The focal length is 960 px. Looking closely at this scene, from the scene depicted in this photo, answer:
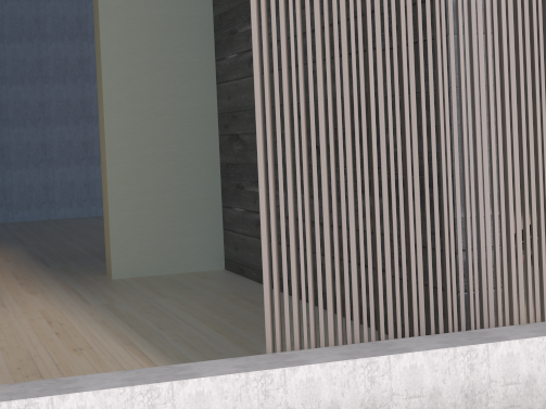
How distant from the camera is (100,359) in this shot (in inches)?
162

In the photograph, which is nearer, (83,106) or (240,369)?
(240,369)

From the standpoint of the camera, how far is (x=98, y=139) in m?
11.6

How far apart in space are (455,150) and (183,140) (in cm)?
354

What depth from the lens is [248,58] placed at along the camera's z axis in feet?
19.4

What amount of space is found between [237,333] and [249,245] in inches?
64.3

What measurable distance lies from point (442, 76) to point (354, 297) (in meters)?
0.79

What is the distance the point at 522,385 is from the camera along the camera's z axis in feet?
10.1

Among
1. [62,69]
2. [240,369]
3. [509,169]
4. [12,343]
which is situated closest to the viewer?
[240,369]

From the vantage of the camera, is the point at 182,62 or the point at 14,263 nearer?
the point at 182,62

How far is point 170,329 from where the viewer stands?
470 cm

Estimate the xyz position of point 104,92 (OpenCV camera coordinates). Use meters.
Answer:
(-1.12, -0.74, 6.30)

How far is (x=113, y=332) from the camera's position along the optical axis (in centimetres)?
467

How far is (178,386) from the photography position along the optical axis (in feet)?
8.84

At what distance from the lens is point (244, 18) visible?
19.5 ft

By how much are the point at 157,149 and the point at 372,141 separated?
3542 mm

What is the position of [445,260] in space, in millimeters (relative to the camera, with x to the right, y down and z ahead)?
(562, 183, 3216)

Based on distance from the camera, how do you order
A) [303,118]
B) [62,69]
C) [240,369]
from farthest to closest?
[62,69] > [303,118] > [240,369]

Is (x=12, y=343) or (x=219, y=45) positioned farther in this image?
(x=219, y=45)

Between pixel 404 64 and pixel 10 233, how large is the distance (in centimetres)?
745

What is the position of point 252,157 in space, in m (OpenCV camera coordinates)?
(-0.13, -0.29, 5.98)

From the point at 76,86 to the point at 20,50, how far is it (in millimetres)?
789

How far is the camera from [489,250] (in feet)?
10.7
